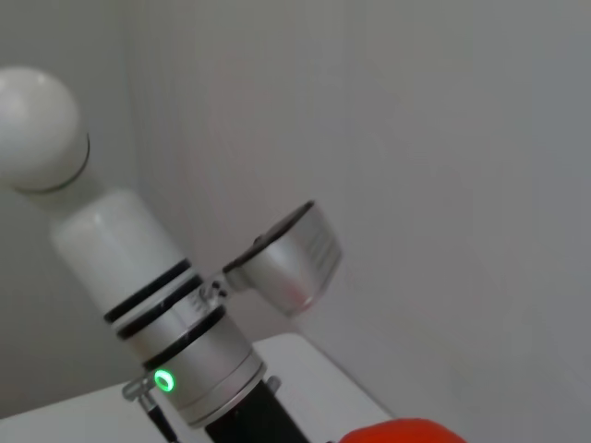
Prompt: What depth does the camera see the spot at (428, 279) at? Roughly is fine.
Response: That's 61 cm.

Prompt: Going by depth from the camera, is the spot at (565, 371) the nearer one relative to the spot at (409, 336)? Answer yes or no.
Response: Yes

Prompt: For this photo, is the spot at (544, 382) or the spot at (54, 411) closer to the camera?
Response: The spot at (544, 382) is closer to the camera.

Prompt: The spot at (479, 265) closer than 30 cm to the lens? Answer yes or no.
Response: No

Prompt: Where along the depth axis is the spot at (485, 406), counting from the camera? Roughly is fine.
Response: I'd say 58 cm.

Prompt: Not the pixel distance, the real one: how far is the spot at (409, 336) from the spot at (428, 279)? Roughly is fine.
Response: I'd say 9 cm.

